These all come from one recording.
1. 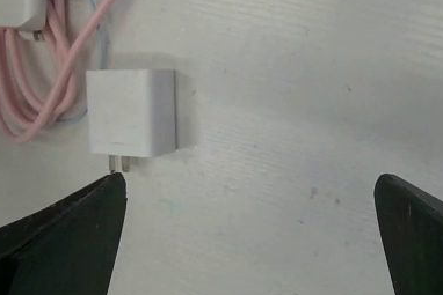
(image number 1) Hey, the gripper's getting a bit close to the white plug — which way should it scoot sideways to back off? Right
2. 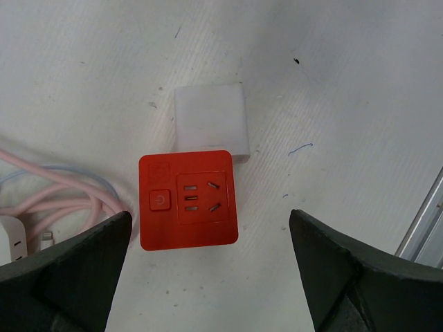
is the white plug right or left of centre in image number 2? Left
